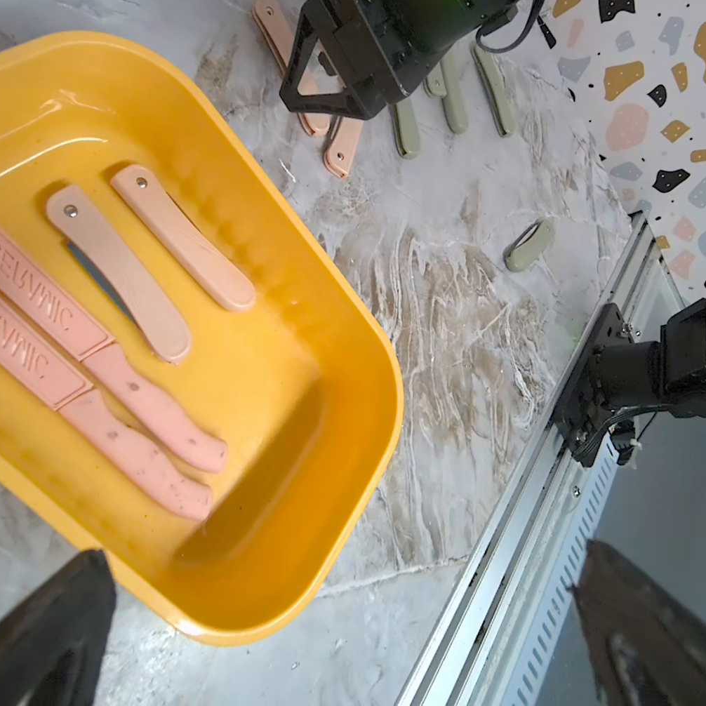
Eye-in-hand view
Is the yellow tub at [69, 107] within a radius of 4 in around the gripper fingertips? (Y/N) N
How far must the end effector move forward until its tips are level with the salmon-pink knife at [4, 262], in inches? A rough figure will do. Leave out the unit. 5
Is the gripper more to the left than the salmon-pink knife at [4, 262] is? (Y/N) N
